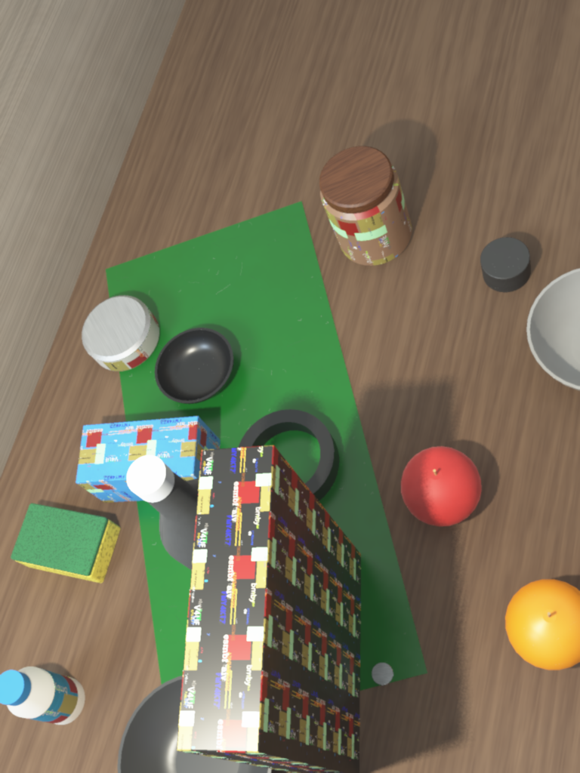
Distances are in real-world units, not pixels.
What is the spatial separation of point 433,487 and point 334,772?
0.850ft

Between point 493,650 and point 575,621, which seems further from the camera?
point 493,650

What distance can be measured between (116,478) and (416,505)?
30.3 cm

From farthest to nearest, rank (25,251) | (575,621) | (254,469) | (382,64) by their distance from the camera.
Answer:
1. (25,251)
2. (382,64)
3. (575,621)
4. (254,469)

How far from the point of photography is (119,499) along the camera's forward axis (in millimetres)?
1007

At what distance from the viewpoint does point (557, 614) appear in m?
0.782

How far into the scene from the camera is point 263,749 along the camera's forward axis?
58.4 centimetres

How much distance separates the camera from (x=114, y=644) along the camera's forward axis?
3.123 ft

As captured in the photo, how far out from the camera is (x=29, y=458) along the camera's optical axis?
107.2 cm

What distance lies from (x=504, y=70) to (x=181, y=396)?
544mm

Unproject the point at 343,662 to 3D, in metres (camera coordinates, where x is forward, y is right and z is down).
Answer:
(0.812, 0.047, 0.238)

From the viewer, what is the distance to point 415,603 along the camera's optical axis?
2.910ft

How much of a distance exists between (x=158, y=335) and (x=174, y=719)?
1.393 ft

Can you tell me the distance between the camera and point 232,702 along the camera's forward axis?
59.0cm

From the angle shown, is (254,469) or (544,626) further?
(544,626)

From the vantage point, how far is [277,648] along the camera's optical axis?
62.8cm

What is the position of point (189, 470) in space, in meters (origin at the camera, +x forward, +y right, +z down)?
(0.931, -0.100, 0.083)

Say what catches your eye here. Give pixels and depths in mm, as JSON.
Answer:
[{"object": "can", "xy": [120, 333], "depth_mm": 1065}, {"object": "bottle", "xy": [41, 695], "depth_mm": 866}]
